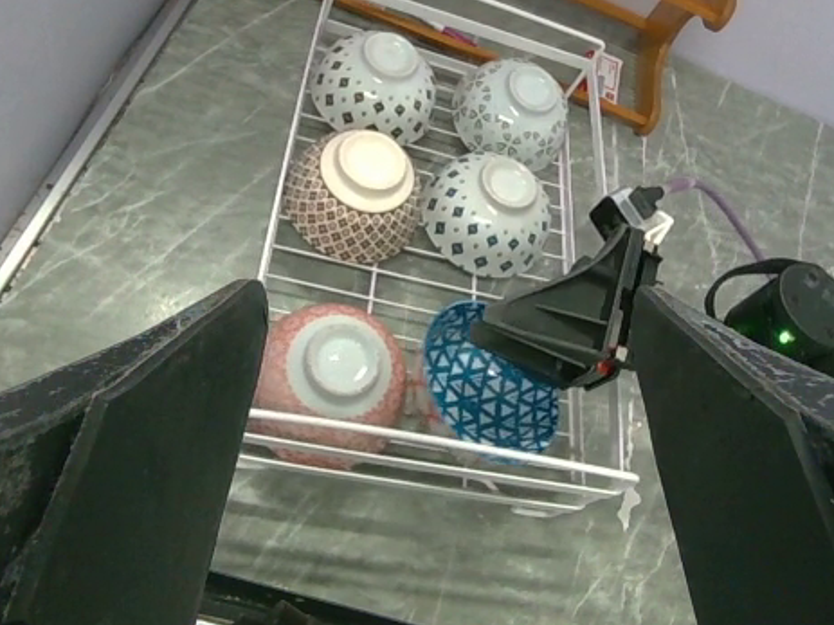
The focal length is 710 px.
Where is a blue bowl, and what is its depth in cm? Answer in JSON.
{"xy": [494, 404], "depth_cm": 45.8}
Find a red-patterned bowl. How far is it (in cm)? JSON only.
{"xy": [334, 362], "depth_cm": 45.6}
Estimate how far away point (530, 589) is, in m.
0.521
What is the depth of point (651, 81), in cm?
83.2
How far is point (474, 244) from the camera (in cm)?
56.8
